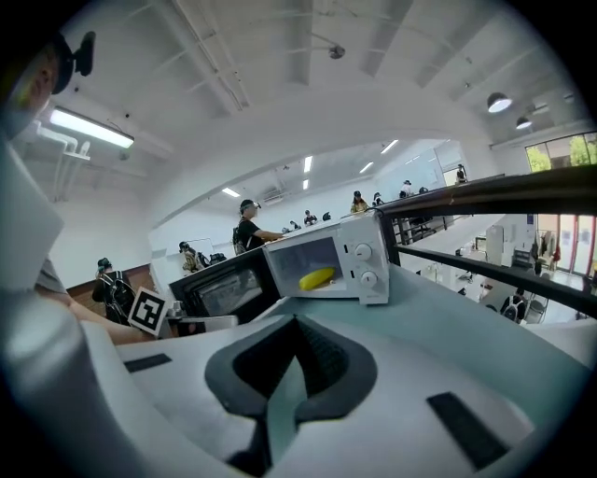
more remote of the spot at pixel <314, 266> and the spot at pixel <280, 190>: spot at pixel <280, 190>
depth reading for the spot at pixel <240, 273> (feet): 1.5
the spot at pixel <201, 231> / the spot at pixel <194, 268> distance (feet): 5.9
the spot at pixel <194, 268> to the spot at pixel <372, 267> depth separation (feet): 7.2
